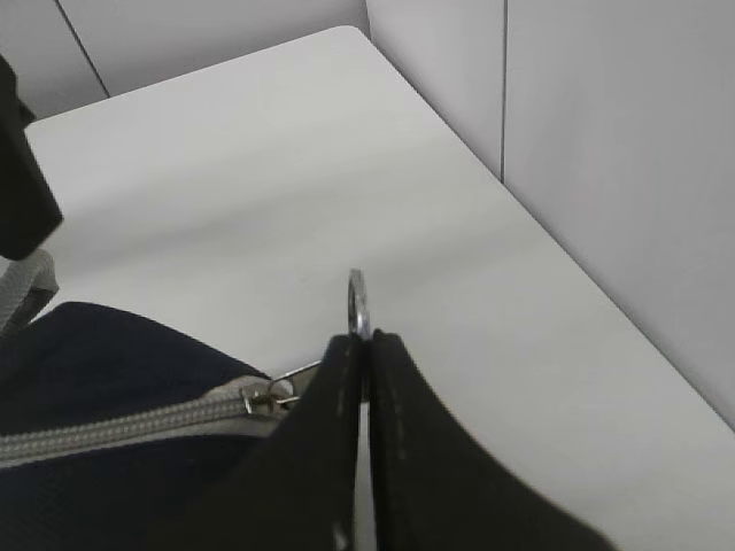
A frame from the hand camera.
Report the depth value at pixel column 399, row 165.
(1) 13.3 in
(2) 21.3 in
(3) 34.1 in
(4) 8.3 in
(2) 21.3 in
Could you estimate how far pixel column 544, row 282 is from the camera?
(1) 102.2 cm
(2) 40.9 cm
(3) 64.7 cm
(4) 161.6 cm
(2) 40.9 cm
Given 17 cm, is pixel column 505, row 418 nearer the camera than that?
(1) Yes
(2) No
(2) No
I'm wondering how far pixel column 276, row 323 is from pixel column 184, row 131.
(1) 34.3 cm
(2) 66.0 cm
(1) 34.3 cm
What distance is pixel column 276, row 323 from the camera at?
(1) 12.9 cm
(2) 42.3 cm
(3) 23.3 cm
(2) 42.3 cm
